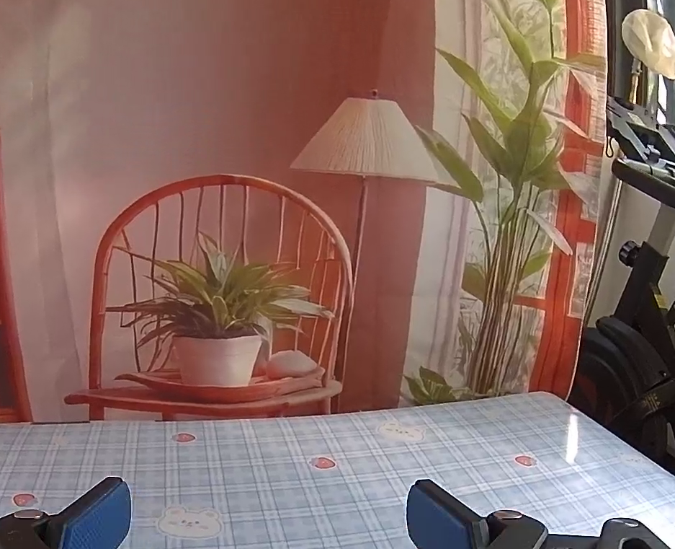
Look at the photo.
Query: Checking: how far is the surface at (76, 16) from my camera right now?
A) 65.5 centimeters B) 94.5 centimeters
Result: A) 65.5 centimeters
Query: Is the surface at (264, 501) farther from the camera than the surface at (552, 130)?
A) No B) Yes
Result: A) No
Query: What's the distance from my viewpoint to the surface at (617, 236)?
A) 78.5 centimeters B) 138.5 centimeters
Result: B) 138.5 centimeters
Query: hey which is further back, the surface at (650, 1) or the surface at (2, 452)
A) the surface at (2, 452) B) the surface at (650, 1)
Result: B) the surface at (650, 1)
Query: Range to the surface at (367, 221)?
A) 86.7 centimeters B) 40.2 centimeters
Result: A) 86.7 centimeters
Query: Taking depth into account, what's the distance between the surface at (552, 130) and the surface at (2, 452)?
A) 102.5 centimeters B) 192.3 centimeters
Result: A) 102.5 centimeters
